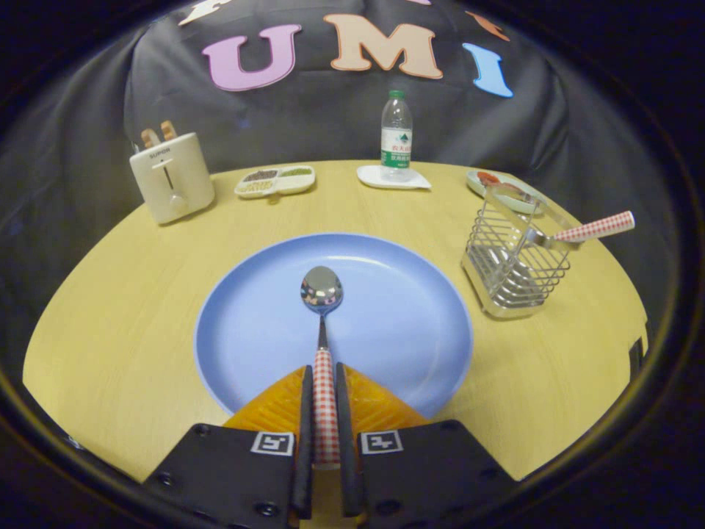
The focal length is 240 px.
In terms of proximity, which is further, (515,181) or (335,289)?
(515,181)

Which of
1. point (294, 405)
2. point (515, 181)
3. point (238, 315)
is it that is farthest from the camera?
point (515, 181)

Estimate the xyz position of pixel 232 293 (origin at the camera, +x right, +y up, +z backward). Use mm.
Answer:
(-107, -29, -195)

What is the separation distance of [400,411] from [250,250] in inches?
10.43

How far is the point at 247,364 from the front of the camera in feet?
0.503

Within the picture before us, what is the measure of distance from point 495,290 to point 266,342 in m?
0.203

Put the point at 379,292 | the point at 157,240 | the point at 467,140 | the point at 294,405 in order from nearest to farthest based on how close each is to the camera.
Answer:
the point at 294,405
the point at 379,292
the point at 157,240
the point at 467,140

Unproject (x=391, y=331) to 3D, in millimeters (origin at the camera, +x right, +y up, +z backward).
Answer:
(33, -62, -186)

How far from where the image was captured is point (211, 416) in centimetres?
11.6

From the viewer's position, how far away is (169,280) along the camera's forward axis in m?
0.236

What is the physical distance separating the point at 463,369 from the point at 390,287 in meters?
0.114

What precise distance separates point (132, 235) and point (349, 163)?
56.1 cm

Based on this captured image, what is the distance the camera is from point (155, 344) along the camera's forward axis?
0.527 ft

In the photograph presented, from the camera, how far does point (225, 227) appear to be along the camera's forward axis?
332 mm

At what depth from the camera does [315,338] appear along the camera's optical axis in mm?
180

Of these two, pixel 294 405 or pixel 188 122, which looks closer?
pixel 294 405

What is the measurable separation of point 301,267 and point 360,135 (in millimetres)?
617

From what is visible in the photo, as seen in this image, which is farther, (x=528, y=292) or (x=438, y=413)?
(x=528, y=292)

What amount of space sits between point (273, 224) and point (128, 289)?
24.4cm

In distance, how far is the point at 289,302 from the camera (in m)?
0.209

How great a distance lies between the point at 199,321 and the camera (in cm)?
14.8

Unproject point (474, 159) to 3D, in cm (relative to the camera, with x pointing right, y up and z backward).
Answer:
(43.4, 42.2, -68.8)

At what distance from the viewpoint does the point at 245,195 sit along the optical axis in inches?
15.66
